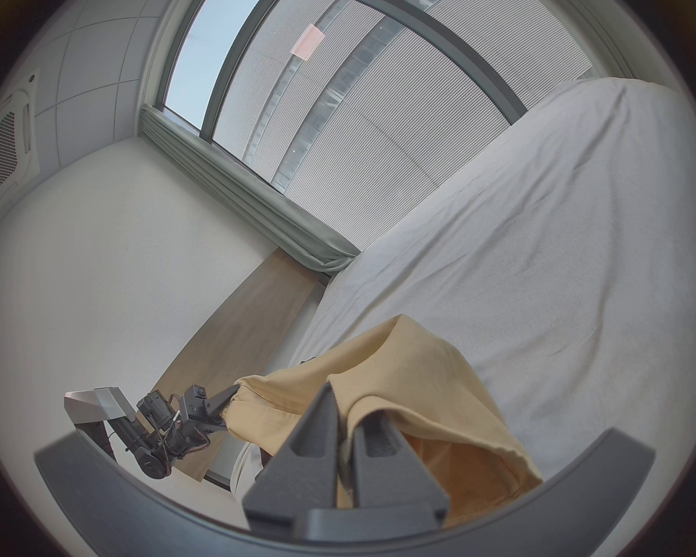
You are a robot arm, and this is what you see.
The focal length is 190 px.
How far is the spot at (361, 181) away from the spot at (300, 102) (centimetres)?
My estimate is 64.3 centimetres.
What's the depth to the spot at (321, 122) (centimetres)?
Close to 97.6 centimetres.
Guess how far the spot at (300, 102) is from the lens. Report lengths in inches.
Depth: 36.2 inches.
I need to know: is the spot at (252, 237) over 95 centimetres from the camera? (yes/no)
Yes
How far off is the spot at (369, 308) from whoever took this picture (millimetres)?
It's about 644 millimetres away.
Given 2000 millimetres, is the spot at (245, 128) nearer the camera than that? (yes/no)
Yes
